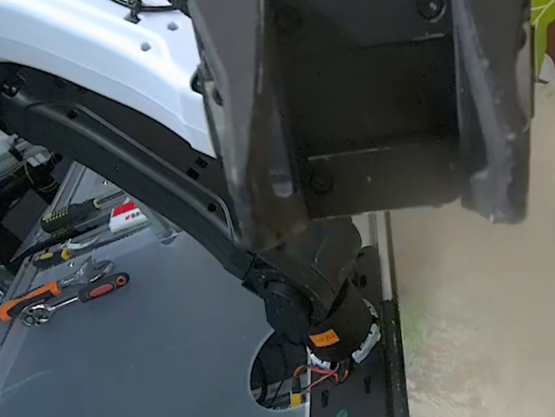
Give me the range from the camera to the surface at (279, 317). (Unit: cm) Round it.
Approximately 45 cm.

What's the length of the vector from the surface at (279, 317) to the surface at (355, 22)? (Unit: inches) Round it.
Roughly 12 in in a straight line.

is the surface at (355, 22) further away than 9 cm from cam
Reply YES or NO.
YES

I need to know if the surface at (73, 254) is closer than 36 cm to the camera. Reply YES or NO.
NO

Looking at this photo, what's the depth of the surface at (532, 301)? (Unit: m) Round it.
The surface at (532, 301) sits about 0.45 m away.

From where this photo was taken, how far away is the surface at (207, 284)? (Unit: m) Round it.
0.70 m from the camera.

